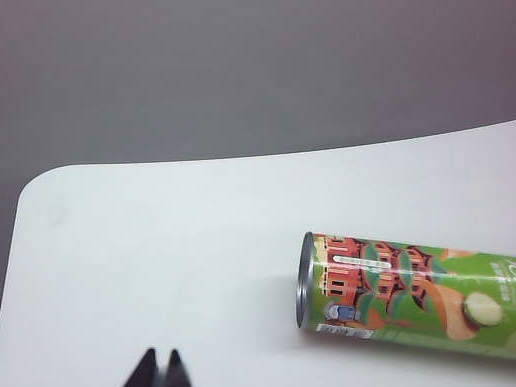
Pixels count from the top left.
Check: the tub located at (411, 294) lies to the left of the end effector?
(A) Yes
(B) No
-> B
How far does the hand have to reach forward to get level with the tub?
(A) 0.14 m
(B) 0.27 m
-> A
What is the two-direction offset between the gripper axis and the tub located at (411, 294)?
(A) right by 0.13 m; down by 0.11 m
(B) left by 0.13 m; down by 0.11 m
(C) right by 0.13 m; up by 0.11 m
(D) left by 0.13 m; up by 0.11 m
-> A
